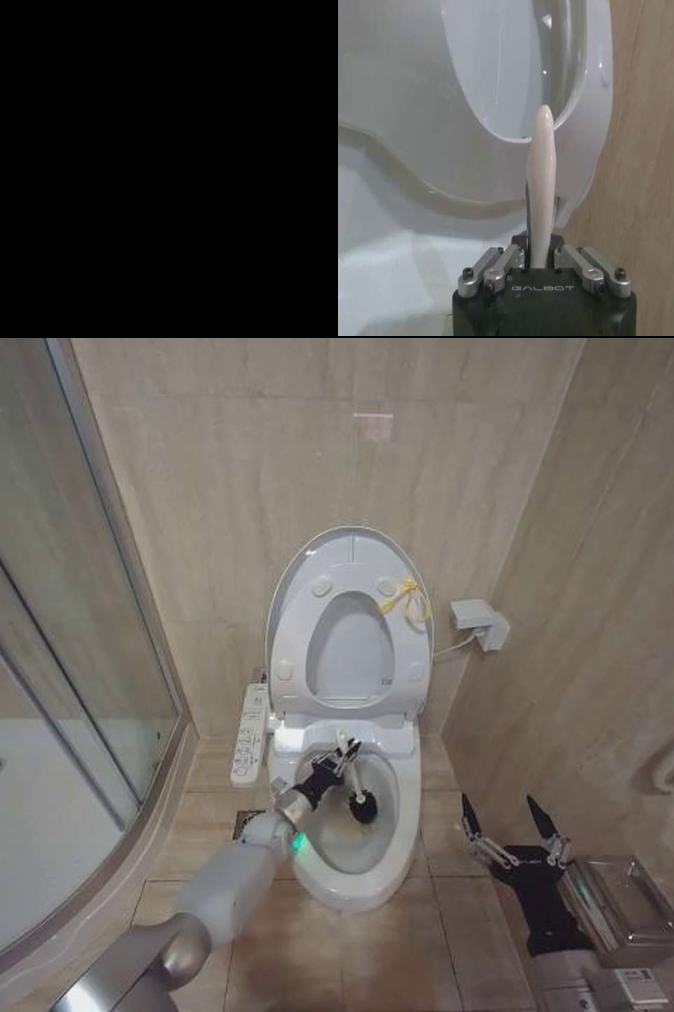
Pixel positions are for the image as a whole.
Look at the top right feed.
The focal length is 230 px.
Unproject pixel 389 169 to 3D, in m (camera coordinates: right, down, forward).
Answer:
(-0.114, 0.001, 0.234)

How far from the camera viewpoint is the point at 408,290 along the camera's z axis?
22.9 centimetres

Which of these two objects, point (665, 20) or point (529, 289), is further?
point (665, 20)

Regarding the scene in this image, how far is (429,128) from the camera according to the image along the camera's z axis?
22.2 cm

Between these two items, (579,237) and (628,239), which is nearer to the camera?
(628,239)

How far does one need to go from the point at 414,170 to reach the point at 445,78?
83mm

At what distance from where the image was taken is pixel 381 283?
21.6 centimetres

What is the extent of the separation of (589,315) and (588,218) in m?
0.607

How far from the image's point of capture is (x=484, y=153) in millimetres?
262

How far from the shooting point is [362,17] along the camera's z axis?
16.0 cm

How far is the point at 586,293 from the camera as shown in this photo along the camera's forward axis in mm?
118

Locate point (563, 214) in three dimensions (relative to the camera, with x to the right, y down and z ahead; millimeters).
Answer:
(97, 59, 374)

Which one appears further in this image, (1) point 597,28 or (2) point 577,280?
(1) point 597,28

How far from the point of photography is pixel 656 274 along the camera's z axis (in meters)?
0.503

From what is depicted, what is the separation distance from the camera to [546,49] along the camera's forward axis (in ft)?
1.194

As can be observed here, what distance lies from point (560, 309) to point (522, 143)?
0.182 meters

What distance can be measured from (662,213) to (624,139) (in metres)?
0.189
